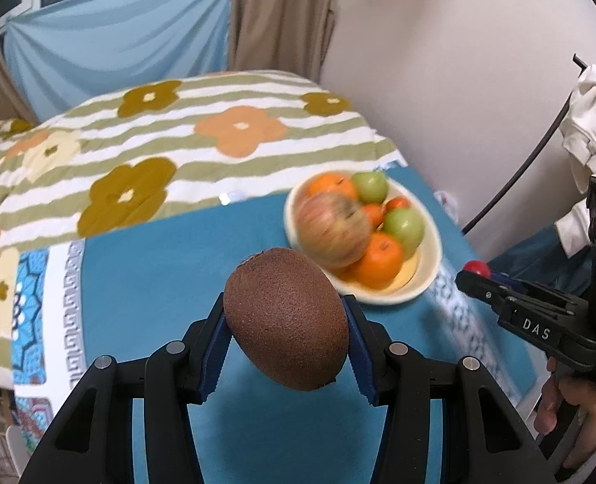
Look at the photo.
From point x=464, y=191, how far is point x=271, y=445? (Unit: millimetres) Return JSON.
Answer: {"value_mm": 921}
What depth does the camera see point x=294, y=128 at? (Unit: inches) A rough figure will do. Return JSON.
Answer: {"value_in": 31}
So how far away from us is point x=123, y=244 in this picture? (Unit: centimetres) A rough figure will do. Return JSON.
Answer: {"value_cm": 25}
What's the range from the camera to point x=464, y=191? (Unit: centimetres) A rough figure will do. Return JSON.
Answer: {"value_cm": 76}
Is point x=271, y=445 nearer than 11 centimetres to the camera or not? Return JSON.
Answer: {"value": false}
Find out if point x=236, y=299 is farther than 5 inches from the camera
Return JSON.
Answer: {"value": false}
